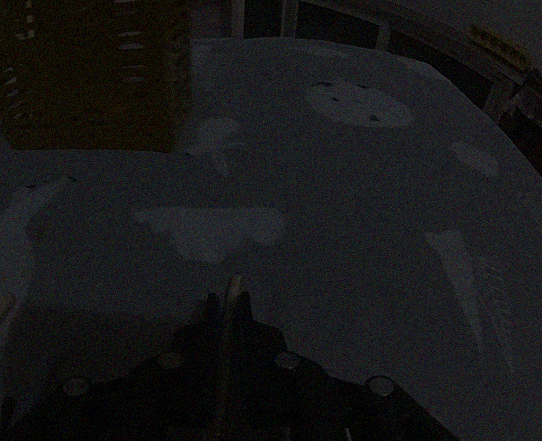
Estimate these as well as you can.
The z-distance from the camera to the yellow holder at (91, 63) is 14.5 centimetres.
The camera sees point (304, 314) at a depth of 13.3 centimetres.
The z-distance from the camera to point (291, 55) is 33.3 centimetres.
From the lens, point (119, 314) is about 11.9 centimetres away.
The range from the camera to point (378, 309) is 13.7 centimetres.
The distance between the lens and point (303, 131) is 22.7 centimetres.
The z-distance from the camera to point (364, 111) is 26.3 centimetres.
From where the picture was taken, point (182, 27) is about 17.1 centimetres away.
